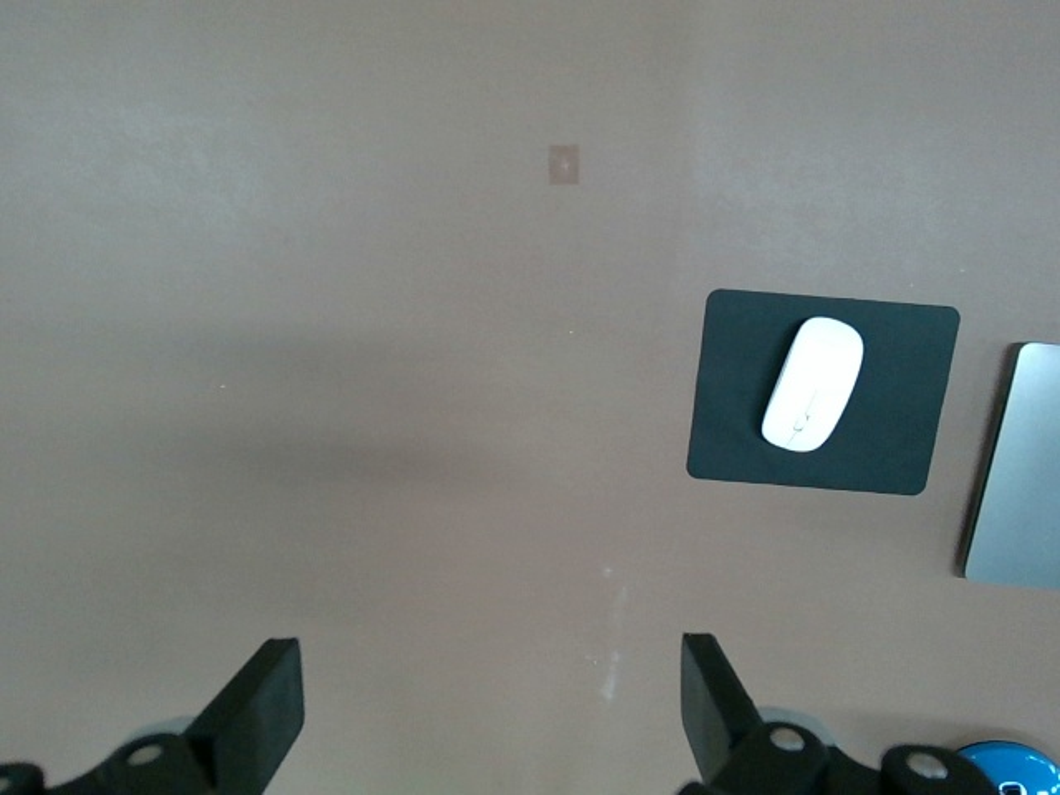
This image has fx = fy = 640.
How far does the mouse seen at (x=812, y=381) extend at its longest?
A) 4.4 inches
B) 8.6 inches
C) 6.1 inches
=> A
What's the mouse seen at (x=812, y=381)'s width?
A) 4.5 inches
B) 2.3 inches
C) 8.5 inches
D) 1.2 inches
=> B
